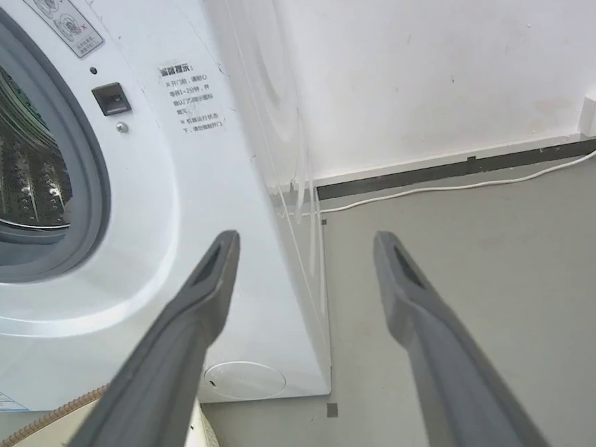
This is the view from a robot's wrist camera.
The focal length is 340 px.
How far is point (21,341) from point (328,395)?
a. 435 millimetres
b. 218 millimetres
a.
Need the camera-distance difference: point (87,111) minus point (208,316).
a. 179 millimetres
b. 293 millimetres
a.
What's the straight distance from point (137,381) over to point (87,111)?
a. 125 millimetres
b. 267 millimetres
c. 59 millimetres
b.
does the camera sit more than 1200 millimetres from point (494,311)
a. Yes
b. No
b.
Quick check: how far is point (168,10) from point (208,316)?
a. 322 millimetres
b. 199 millimetres
b.
Checking: how far is point (137,381) from my camera right now?
a. 62 millimetres
b. 122 millimetres
a.
